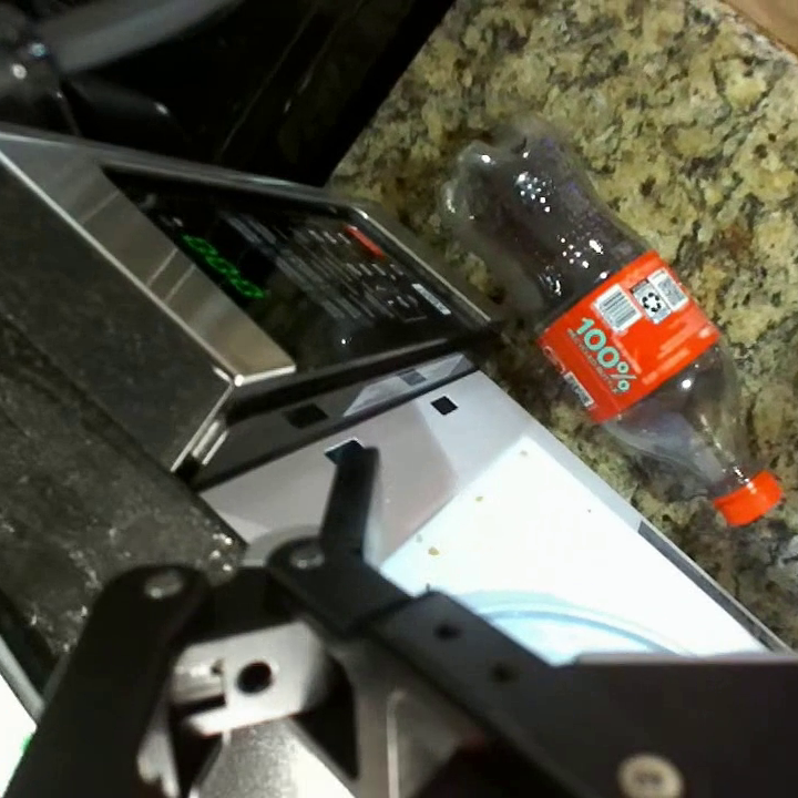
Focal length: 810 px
Hey, how wide's the coke bottle at (632,334)? -> 7.1 centimetres
How long is it, the coke bottle at (632,334)? -> 22.0 centimetres
